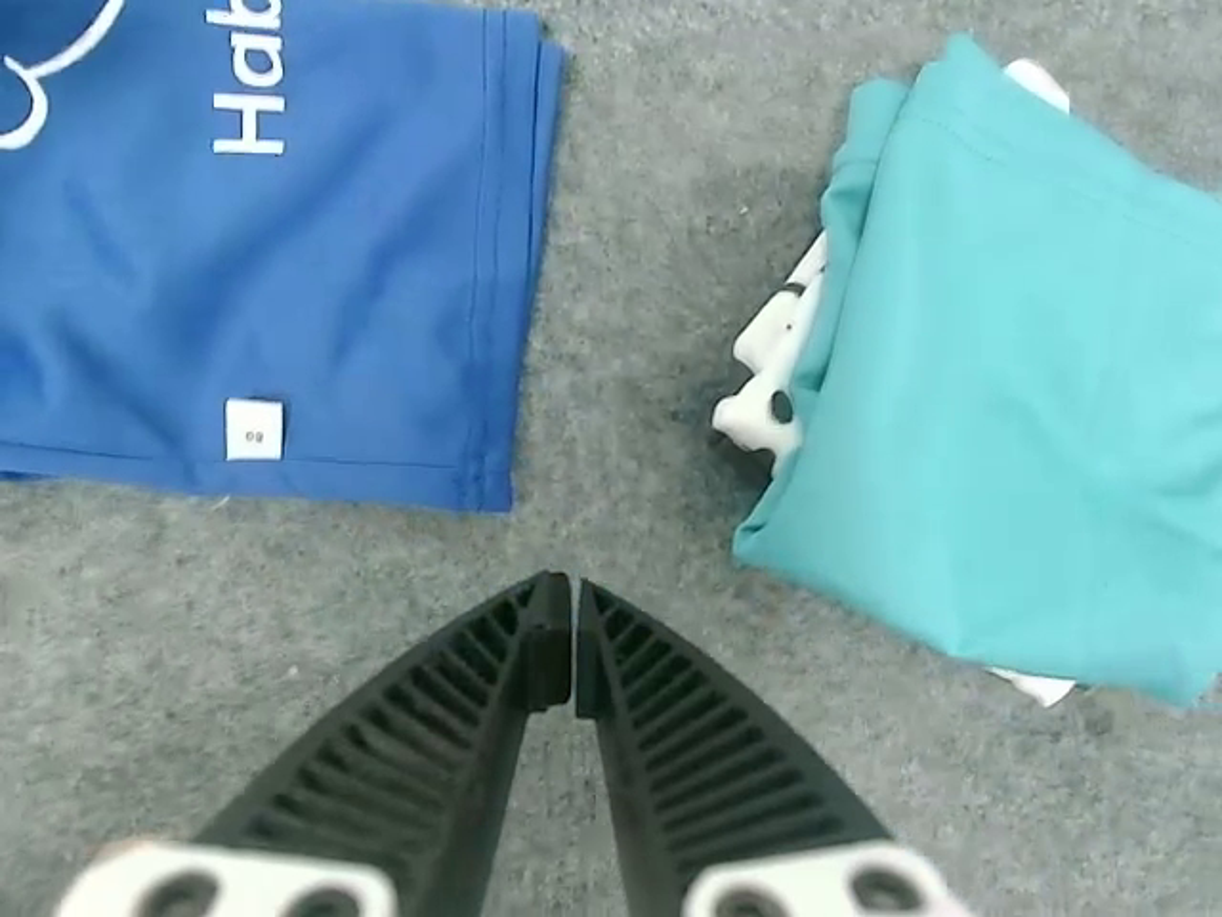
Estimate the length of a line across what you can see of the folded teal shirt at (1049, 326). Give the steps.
True size: about 15.9 cm
Opposite edges: (963, 658), (1099, 134)
Size in pixels = sqrt((1099 - 963)^2 + (658 - 134)^2) = 541 px
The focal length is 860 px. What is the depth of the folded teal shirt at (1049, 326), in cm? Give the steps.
Depth = focal length * true size / size in pixels = 860 * 15.9 / 541 = 25.3 cm
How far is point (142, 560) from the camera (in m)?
0.240
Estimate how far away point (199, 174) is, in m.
0.241
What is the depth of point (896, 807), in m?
0.292
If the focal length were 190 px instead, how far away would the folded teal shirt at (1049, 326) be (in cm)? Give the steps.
Depth = focal length * true size / size in pixels = 190 * 15.9 / 541 = 5.6 cm
